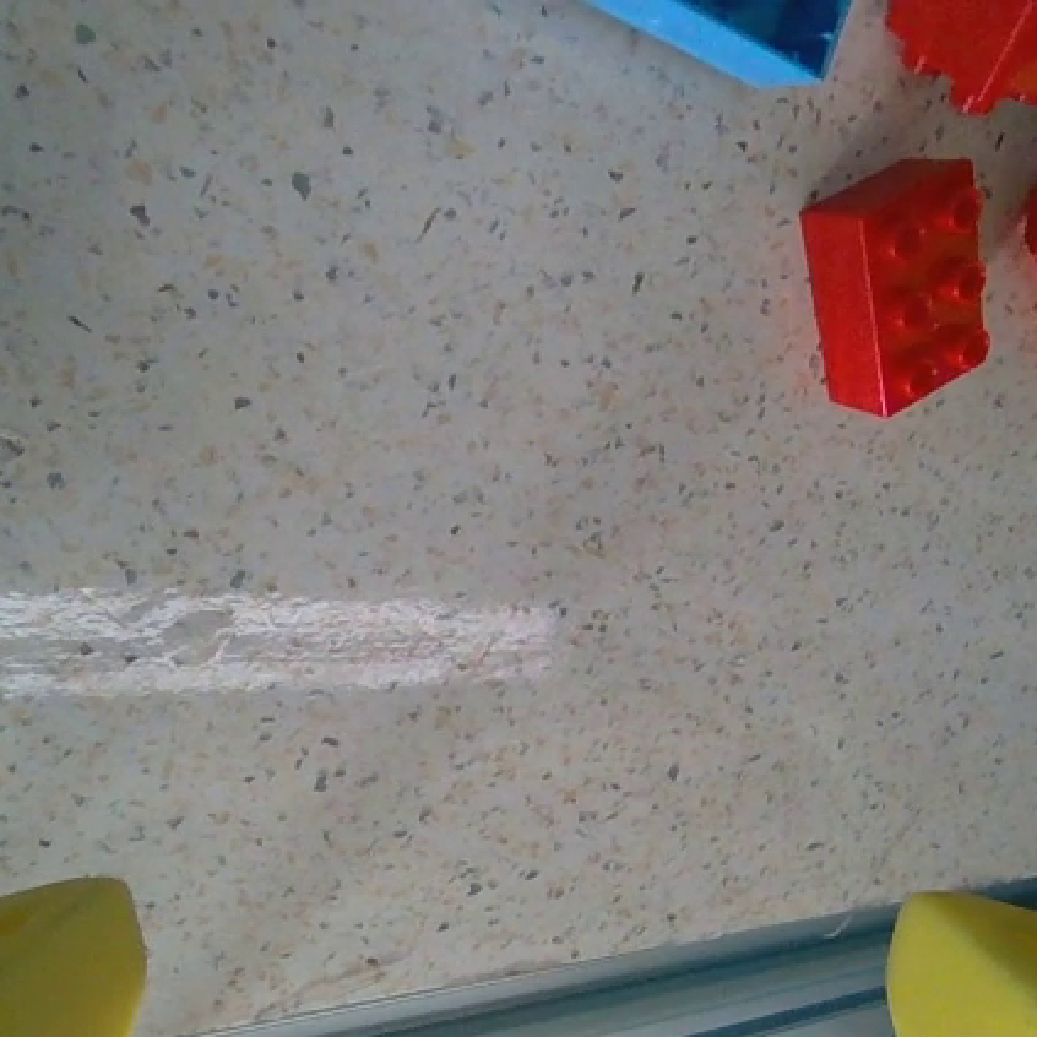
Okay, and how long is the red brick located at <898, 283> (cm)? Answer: 5.3 cm.
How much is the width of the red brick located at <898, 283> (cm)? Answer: 3.7 cm.
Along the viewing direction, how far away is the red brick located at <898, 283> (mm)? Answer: 206 mm.
